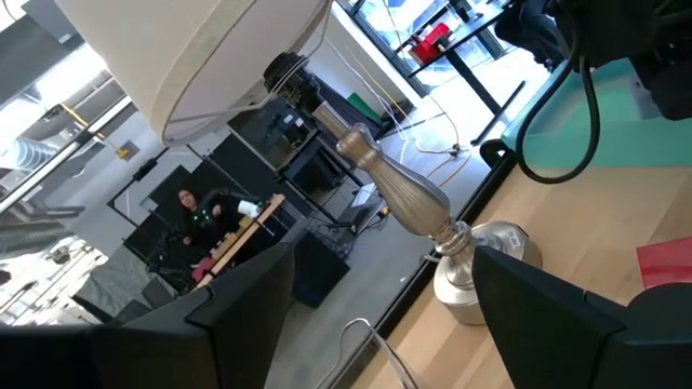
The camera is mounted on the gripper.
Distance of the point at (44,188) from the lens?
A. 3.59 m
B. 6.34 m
A. 3.59 m

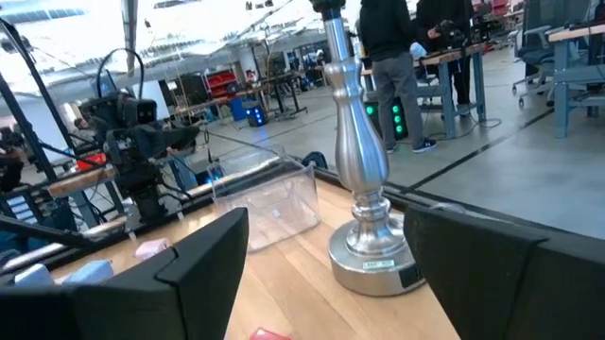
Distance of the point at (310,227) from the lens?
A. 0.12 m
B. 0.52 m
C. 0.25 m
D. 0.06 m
B. 0.52 m

